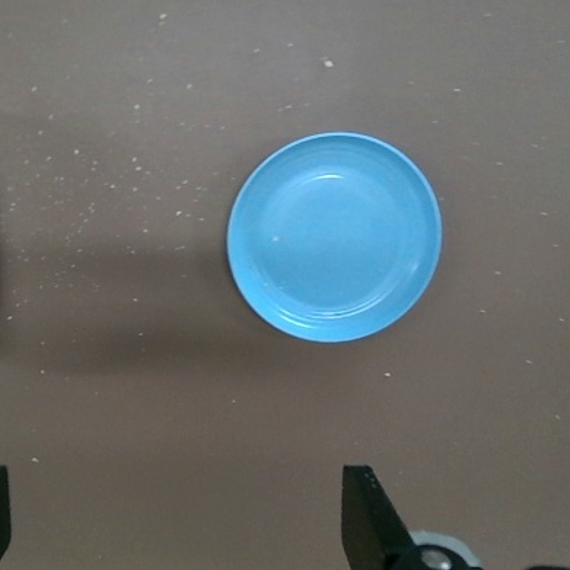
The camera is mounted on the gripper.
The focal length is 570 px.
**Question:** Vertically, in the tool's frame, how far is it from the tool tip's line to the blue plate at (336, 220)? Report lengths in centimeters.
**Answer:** Up: 7.0 cm.

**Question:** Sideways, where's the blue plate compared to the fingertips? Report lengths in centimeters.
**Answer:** Right: 12.6 cm.

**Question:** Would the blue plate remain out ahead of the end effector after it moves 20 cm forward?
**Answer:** Yes.

